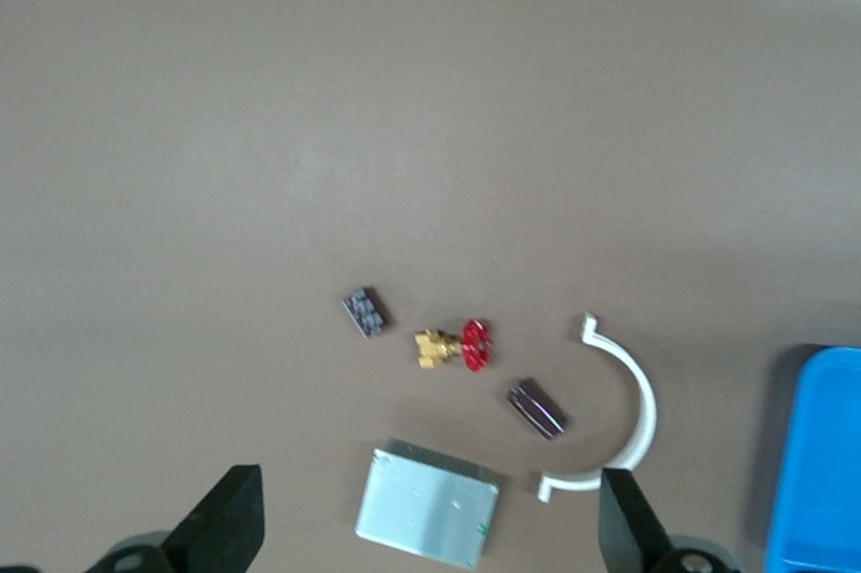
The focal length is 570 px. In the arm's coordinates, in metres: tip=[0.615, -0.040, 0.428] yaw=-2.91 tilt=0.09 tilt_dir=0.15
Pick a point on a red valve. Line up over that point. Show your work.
Red valve: at (458, 347)
Where the gripper would land: (494, 308)
Gap right in the image ≈ -0.037 m
Gap up in the image ≈ -0.038 m
Image right, in the arm's axes = (cos(yaw), sin(yaw)) = (cos(-2.91), sin(-2.91)) = (-0.973, -0.230)
Image up, in the arm's axes = (-sin(yaw), cos(yaw)) = (0.230, -0.973)
Move = gap right × image right + gap up × image up = -0.037 × (-0.973, -0.230) + (-0.038) × (0.230, -0.973) = (0.027, 0.045) m
Target = tip + move = (0.615, -0.040) + (0.027, 0.045) = (0.642, 0.005) m
Distance to move = √(0.027² + 0.045²) = 0.052 m
Lined up to begin with (within 0.02 m)? 0.052 ≥ 0.02, so no
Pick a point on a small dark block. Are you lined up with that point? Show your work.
Small dark block: at (366, 309)
Where the gripper would land: (494, 308)
Gap right in the image ≈ -0.128 m
Gap up in the image ≈ 0.002 m
Image right, in the arm's axes = (cos(yaw), sin(yaw)) = (cos(-2.91), sin(-2.91)) = (-0.973, -0.230)
Image up, in the arm's axes = (-sin(yaw), cos(yaw)) = (0.230, -0.973)
Move = gap right × image right + gap up × image up = -0.128 × (-0.973, -0.230) + 0.002 × (0.230, -0.973) = (0.125, 0.027) m
Target = tip + move = (0.615, -0.040) + (0.125, 0.027) = (0.740, -0.013) m
Distance to move = √(0.125² + 0.027²) = 0.128 m
Lined up (within 0.02 m)? 0.128 ≥ 0.02, so no
